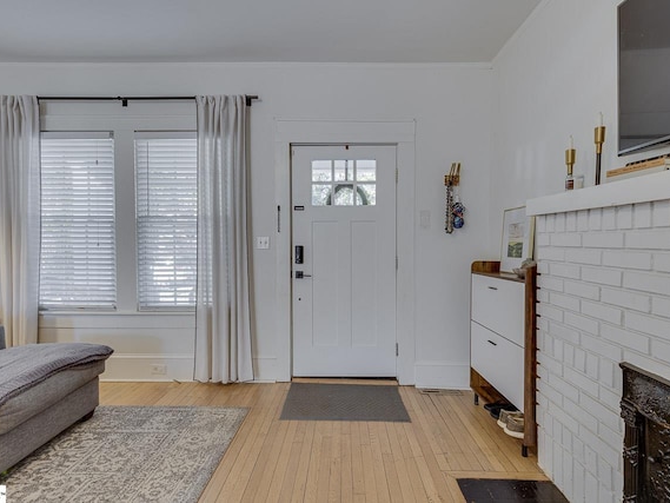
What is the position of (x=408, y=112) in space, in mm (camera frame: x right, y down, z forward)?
(607, -1160, 3282)

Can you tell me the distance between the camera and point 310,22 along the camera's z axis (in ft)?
8.68

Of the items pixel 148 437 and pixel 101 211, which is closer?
pixel 148 437

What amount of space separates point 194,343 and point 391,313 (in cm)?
169

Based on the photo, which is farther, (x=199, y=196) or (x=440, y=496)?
(x=199, y=196)

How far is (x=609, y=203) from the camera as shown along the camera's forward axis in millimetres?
1517

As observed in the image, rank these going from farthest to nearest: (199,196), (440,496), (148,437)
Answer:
(199,196), (148,437), (440,496)

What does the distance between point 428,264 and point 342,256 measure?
2.38ft

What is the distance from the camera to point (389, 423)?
2.62 meters

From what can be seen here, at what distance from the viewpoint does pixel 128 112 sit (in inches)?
129

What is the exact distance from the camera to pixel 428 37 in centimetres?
284

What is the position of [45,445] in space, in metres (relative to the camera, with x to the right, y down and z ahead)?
(-1.69, 1.13, 2.26)

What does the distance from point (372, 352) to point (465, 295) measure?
0.92m

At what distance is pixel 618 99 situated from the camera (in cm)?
173

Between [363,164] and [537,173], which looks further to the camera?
[363,164]

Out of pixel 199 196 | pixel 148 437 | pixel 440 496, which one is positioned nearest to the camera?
pixel 440 496

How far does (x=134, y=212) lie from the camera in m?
3.32

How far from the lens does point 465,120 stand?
129 inches

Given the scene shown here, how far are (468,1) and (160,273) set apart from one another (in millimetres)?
3034

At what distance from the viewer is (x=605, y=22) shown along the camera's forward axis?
189 cm

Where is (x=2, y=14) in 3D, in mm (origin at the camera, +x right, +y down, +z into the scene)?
(-2173, -1548, 2528)

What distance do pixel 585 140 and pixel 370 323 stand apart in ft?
6.65

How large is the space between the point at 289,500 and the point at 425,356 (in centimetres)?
180
